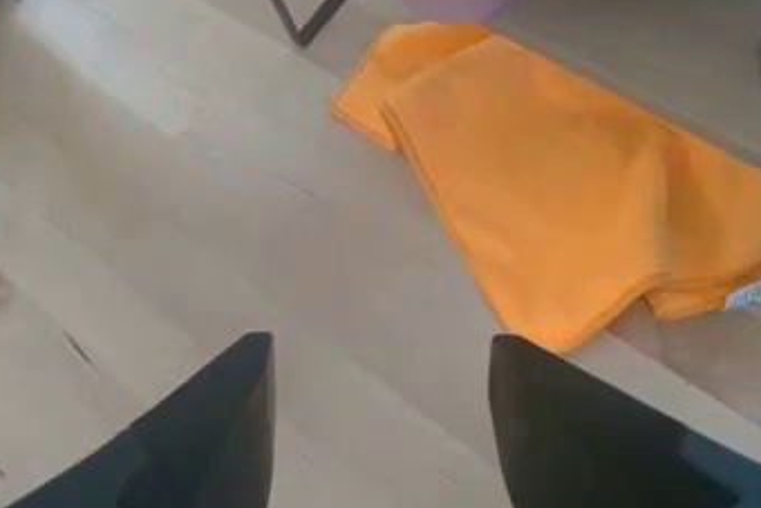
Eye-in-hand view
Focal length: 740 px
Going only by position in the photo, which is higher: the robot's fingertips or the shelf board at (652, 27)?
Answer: The shelf board at (652, 27)
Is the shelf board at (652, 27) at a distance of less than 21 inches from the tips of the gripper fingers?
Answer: Yes
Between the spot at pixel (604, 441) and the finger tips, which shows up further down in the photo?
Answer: The spot at pixel (604, 441)
